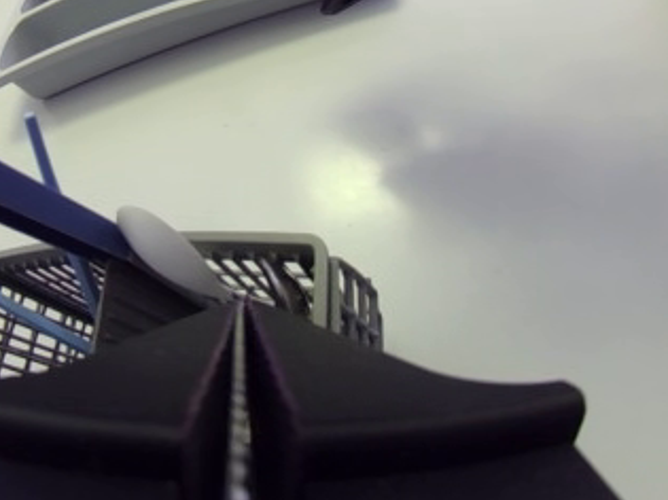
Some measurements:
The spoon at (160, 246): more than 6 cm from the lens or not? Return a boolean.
true
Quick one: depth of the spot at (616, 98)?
25.5 cm
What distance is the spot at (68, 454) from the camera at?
3.7 cm
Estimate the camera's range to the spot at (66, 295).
18.8 cm
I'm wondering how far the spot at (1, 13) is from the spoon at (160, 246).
63.2 cm
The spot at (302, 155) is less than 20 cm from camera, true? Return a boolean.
false
